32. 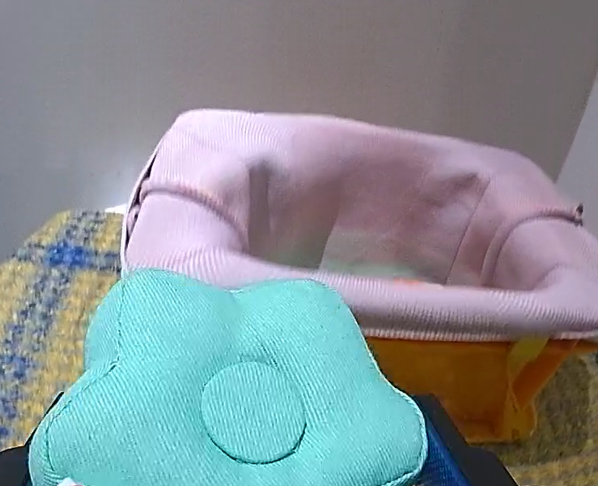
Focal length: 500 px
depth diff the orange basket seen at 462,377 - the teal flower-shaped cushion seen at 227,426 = 20.9 cm
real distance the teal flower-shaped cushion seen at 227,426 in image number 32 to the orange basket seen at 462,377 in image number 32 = 24.5 cm
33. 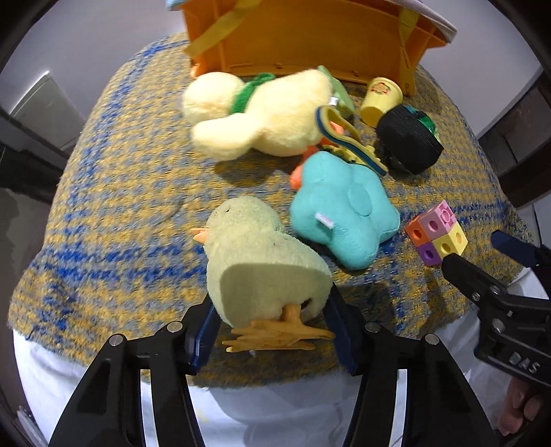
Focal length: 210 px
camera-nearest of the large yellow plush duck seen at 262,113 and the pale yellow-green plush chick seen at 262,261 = The pale yellow-green plush chick
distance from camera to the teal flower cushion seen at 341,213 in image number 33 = 11.0 cm
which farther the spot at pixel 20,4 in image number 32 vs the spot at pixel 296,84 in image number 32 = The spot at pixel 296,84 in image number 32
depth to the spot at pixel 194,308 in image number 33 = 8.9 cm
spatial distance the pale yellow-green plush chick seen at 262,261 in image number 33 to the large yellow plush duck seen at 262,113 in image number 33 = 9.1 cm
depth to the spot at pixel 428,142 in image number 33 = 11.1 cm
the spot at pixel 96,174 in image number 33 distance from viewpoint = 14.5 cm
